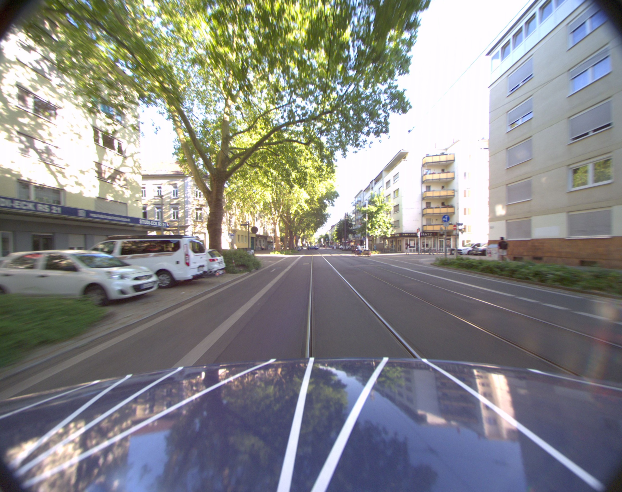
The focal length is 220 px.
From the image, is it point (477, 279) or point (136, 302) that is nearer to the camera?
point (136, 302)

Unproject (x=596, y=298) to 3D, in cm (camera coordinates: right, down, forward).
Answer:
(888, 156, 681)

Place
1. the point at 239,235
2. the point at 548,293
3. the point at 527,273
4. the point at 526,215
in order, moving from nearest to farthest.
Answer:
the point at 548,293 → the point at 527,273 → the point at 526,215 → the point at 239,235

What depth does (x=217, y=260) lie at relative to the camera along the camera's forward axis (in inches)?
448

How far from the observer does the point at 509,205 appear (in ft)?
54.8

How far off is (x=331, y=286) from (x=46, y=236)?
18.6m

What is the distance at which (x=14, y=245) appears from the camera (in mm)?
12379

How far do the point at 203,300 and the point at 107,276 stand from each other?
8.40ft

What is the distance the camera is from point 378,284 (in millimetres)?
9147

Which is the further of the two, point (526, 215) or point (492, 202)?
point (492, 202)

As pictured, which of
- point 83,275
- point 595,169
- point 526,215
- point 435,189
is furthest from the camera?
point 435,189

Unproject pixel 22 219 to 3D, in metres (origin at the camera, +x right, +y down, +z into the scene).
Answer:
(-15.80, -1.55, 11.90)

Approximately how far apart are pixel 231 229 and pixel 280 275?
36.6 meters

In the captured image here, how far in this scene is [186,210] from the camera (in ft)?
113

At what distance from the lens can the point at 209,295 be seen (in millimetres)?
8239

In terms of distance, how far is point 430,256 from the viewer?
26.1 metres

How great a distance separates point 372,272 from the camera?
13.0 m

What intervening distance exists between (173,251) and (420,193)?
123 feet

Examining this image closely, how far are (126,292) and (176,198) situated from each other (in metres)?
34.3

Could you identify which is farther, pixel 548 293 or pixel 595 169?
pixel 595 169

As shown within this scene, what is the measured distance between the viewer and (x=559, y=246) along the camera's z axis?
1332 cm

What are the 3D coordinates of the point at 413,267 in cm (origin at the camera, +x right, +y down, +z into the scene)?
(746, 136, 1609)

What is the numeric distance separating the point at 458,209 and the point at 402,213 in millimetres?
7965
